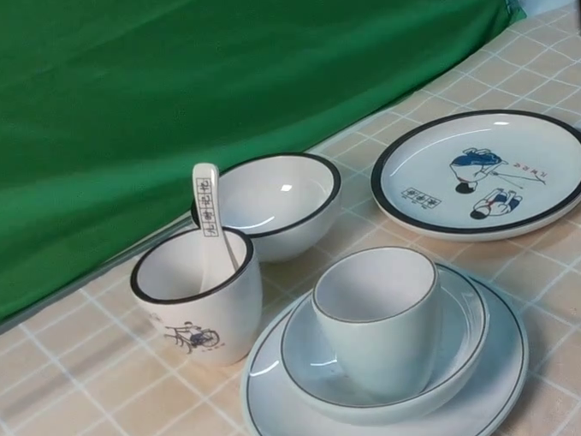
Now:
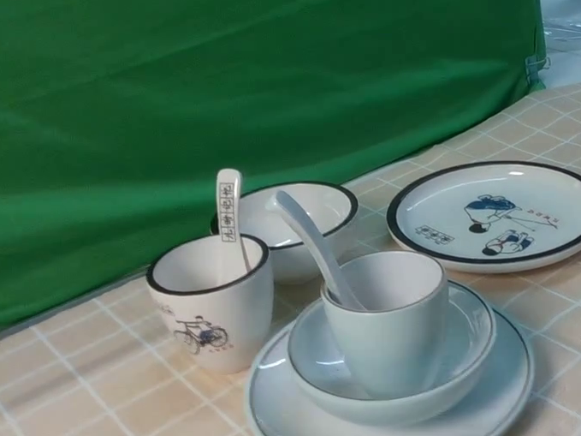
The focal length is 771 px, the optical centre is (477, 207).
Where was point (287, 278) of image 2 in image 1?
[274, 259]
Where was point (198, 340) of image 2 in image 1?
[190, 342]
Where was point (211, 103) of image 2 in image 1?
[177, 74]
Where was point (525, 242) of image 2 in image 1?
[514, 202]
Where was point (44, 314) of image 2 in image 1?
[31, 309]
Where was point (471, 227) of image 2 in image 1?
[457, 187]
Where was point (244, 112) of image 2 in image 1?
[212, 80]
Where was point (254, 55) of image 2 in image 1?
[216, 19]
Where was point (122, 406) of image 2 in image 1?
[121, 408]
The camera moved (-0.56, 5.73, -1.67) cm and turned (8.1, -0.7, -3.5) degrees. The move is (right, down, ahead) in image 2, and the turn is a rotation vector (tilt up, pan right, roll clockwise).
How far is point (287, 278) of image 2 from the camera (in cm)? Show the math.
In image 1: (274, 259)
Lens distortion: small
Without the rotation = (274, 259) rotated by (-8.1, 0.7, 3.5) degrees = (274, 357)
Parallax in y = 357 − 278 = 79 px
Pixels from centre = 357 − 207 = 150 px
Depth = (focal length × move down − pixels from centre × move ahead) ÷ parallax = (771 × 5.73 − 150 × (-1.67)) ÷ 79 = (4417.83 − (-250.5)) ÷ 79 = 4668.33 ÷ 79 = 59.1 cm
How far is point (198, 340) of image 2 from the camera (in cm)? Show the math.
In image 1: (190, 342)
Lens distortion: small
Without the rotation = (190, 342) rotated by (-8.1, 0.7, 3.5) degrees = (180, 439)
Parallax in y = 439 − 340 = 99 px
Pixels from centre = 439 − 207 = 232 px
Depth = (focal length × move down − pixels from centre × move ahead) ÷ parallax = (771 × 5.73 − 232 × (-1.67)) ÷ 99 = (4417.83 − (-387.44)) ÷ 99 = 4805.27 ÷ 99 = 48.5 cm
